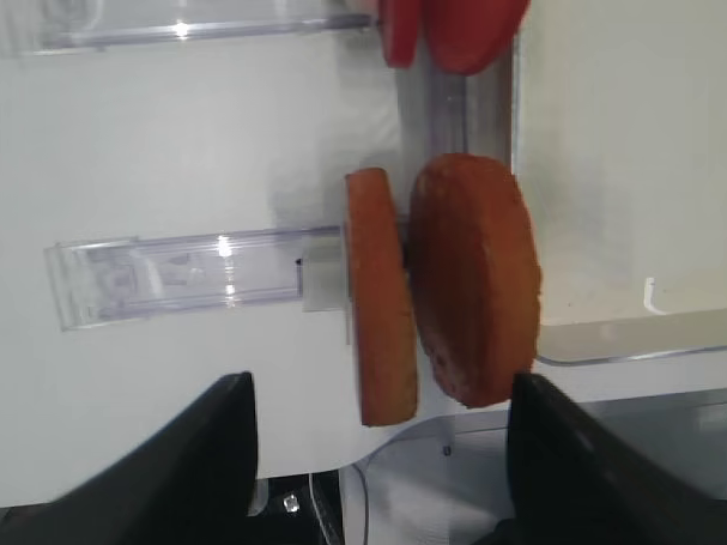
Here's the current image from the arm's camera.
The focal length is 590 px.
Is the tray seen at 637,108 less or more of a hazard to an arm working on the left side of the view than to one on the right? Answer: less
Which way, right or left, is the correct direction to pan the camera to centre the tray seen at 637,108? Answer: right
